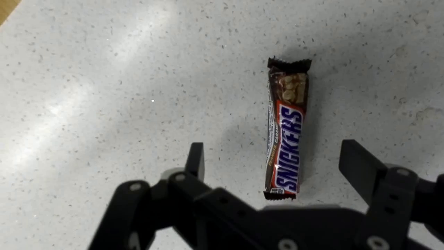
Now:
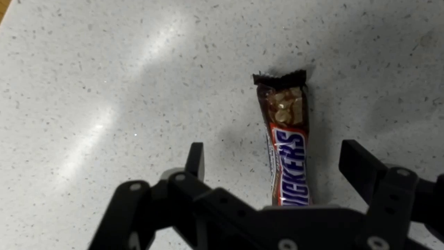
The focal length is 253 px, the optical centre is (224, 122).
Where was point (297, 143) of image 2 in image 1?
[297, 119]
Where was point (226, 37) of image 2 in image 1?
[247, 25]
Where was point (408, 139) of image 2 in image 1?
[378, 128]
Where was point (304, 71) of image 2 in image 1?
[310, 61]
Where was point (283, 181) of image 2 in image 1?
[281, 150]
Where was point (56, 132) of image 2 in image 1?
[74, 90]
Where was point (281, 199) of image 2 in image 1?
[277, 167]
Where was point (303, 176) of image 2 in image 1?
[298, 148]
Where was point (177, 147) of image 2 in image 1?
[189, 116]
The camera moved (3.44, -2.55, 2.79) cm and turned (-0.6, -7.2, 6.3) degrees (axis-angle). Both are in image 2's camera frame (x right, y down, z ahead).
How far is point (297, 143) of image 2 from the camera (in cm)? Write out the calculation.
Match in image 1: (297, 119)
Lens distortion: small
With the camera's turn undone = (297, 119) rotated by (0.6, 7.2, -6.3) degrees = (332, 106)
Disparity in y = 106 − 143 = -37 px
Pixels from centre = 106 − 122 = -16 px
Depth = (focal length × move down − pixels from centre × move ahead) ÷ disparity = (253 × (-2.55) − (-16) × 2.79) ÷ (-37) = (-645.15 − (-44.64)) ÷ (-37) = -600.51 ÷ (-37) = 16.2 cm
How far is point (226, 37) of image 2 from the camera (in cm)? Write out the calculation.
Match in image 1: (247, 25)
Lens distortion: small
With the camera's turn undone = (247, 25) rotated by (0.6, 7.2, -6.3) degrees = (268, 17)
Disparity in x = 268 − 226 = 42 px
Pixels from centre = 268 − 224 = 44 px
Depth = (focal length × move right − pixels from centre × move ahead) ÷ disparity = (253 × 3.44 − 44 × 2.79) ÷ 42 = (870.32 − 122.76) ÷ 42 = 747.56 ÷ 42 = 17.8 cm
